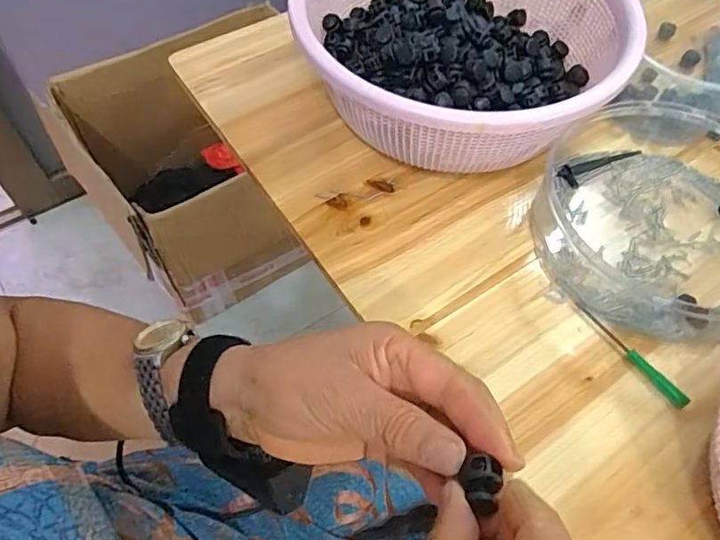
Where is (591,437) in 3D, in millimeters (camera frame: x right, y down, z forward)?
(153, 110, 362)

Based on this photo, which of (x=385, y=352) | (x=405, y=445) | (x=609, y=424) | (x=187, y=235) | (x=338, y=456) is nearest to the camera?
(x=405, y=445)

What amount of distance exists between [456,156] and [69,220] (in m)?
1.271

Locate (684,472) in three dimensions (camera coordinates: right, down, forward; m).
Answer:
(0.208, 0.130, 0.351)

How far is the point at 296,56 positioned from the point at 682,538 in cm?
52.2

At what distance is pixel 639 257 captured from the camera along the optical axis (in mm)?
435

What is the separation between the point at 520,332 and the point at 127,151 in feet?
3.799

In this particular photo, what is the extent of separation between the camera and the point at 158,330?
0.317 meters

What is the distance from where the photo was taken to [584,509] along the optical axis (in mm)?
338

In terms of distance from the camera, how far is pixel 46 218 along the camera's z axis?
4.669 ft

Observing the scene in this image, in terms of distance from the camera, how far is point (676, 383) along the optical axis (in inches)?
15.09

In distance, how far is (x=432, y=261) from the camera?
440mm

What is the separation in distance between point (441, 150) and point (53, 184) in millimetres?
1278

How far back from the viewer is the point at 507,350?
0.399 meters

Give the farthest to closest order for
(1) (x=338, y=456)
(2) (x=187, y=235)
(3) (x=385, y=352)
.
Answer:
(2) (x=187, y=235), (1) (x=338, y=456), (3) (x=385, y=352)

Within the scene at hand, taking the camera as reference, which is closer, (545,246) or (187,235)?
(545,246)

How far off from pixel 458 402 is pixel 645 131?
0.397 meters

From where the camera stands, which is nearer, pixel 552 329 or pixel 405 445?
pixel 405 445

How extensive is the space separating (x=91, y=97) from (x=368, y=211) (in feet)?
3.122

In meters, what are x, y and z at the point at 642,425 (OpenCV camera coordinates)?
(0.189, 0.104, 0.367)

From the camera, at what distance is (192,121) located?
4.328ft

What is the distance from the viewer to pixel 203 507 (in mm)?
502

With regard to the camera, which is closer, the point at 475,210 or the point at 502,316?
the point at 502,316
